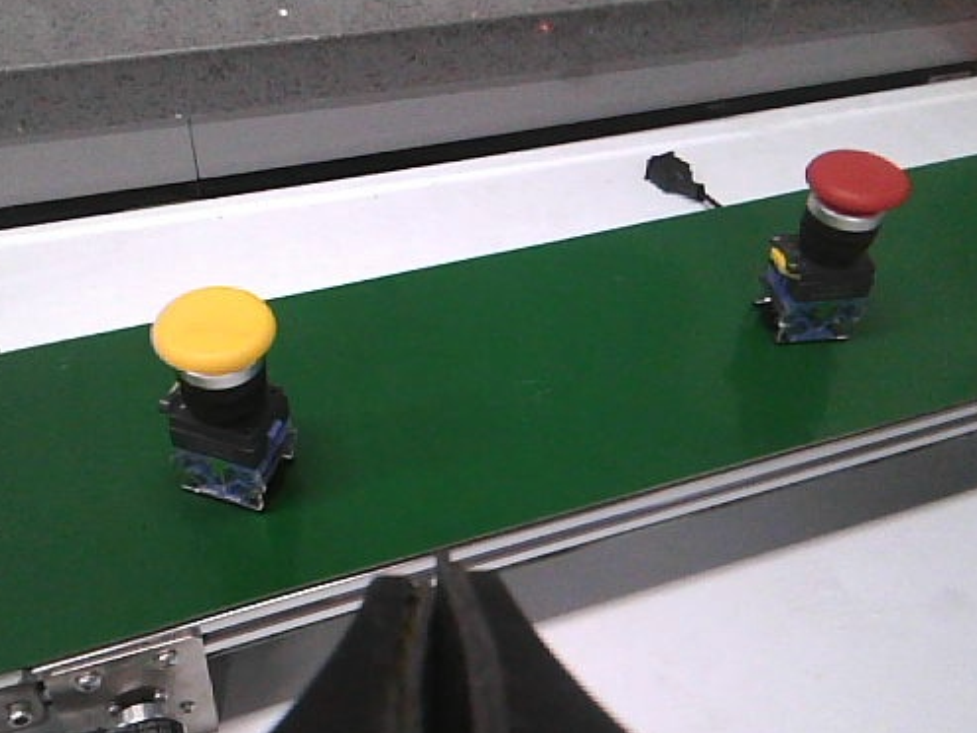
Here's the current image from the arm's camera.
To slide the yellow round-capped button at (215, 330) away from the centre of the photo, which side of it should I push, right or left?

right

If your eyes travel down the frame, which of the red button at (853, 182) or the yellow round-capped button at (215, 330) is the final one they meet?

the yellow round-capped button

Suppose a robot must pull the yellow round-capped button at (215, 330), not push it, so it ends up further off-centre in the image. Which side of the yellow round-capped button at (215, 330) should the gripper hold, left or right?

left

